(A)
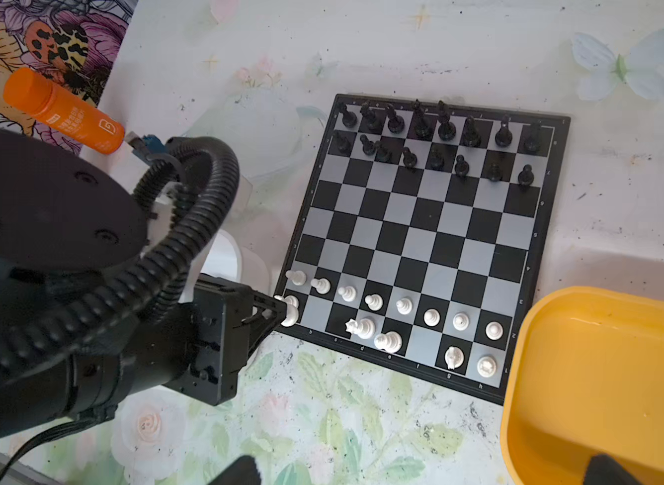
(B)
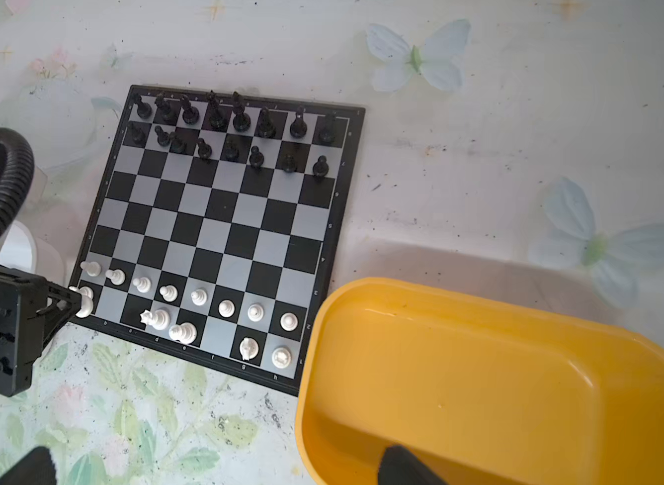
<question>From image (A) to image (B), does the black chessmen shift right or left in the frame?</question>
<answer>Left</answer>
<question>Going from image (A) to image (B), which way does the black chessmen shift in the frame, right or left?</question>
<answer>Left</answer>
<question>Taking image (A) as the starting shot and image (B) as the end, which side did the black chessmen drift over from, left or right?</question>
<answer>Right</answer>
